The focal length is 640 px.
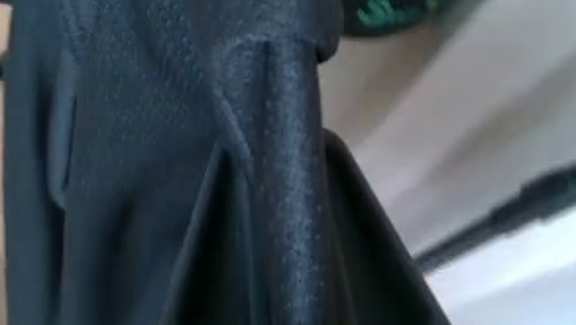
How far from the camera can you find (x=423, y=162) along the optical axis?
3.212ft

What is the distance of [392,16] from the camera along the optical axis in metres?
0.712

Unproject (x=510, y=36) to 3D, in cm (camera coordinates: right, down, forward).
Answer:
(24.5, -14.0, 73.2)

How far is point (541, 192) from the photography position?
488 millimetres

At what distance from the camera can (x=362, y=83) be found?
962 mm

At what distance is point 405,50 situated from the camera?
2.811 ft

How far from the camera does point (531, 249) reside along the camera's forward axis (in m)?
0.914

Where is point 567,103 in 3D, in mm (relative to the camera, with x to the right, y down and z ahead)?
(308, -66, 735)

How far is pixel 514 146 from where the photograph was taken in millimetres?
828

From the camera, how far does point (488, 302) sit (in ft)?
3.460

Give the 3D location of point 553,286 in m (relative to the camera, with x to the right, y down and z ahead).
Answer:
(0.364, 0.171, 0.912)

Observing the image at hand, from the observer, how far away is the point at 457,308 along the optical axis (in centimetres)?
113.1
